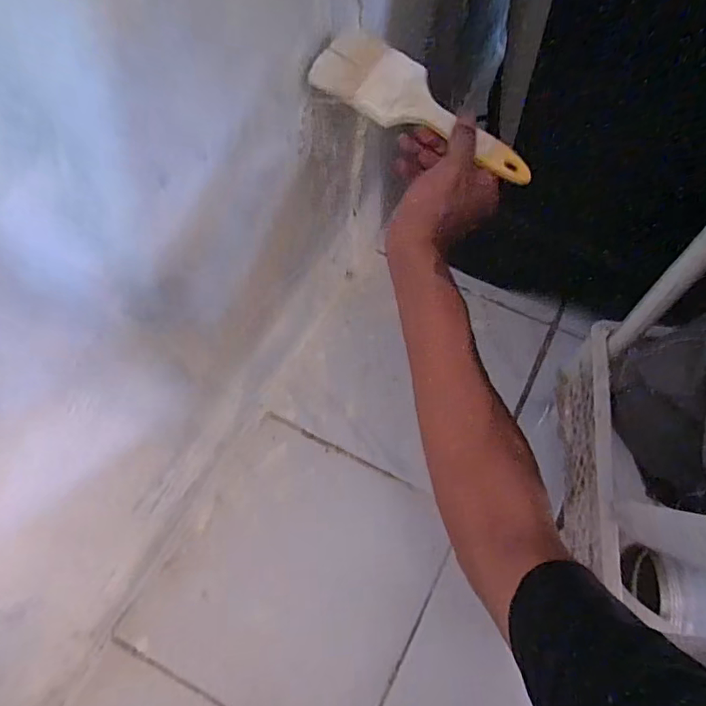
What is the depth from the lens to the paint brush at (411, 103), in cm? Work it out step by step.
Edges: (320, 52), (531, 172)
Real size parallel to the image plane ≈ 20.3 cm
Size in the image = √((531 − 320)² + (172 − 52)²) = 243 px
Focal length ≈ 510 px
Distance = focal length × real size / size in the image = 510 × 20.3 / 243 = 42.6 cm
